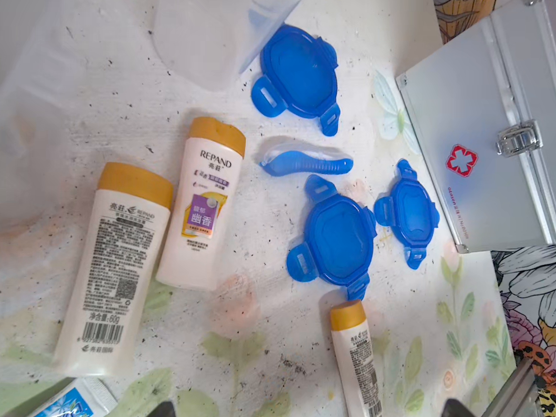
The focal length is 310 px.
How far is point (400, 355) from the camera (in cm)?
36.0
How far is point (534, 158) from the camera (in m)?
0.34
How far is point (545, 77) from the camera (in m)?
0.30
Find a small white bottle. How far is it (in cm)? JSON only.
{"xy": [350, 332], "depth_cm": 28.8}
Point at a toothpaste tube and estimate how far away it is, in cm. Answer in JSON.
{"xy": [83, 402], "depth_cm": 18.0}
